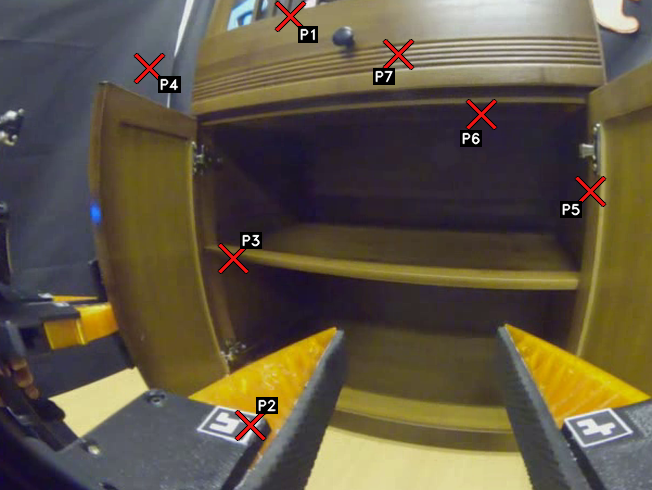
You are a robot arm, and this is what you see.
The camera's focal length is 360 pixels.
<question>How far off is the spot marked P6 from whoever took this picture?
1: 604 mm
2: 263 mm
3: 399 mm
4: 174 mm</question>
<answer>3</answer>
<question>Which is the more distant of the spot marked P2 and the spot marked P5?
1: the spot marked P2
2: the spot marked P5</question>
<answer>2</answer>
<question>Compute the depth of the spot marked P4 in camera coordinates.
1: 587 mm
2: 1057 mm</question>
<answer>2</answer>
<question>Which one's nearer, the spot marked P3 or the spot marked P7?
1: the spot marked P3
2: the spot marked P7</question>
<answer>2</answer>
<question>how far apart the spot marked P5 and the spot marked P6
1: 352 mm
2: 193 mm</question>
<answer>2</answer>
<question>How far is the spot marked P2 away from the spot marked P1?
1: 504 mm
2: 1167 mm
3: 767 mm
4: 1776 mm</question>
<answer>1</answer>
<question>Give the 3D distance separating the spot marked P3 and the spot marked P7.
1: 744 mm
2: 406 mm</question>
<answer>2</answer>
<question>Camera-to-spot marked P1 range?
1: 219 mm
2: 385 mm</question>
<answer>2</answer>
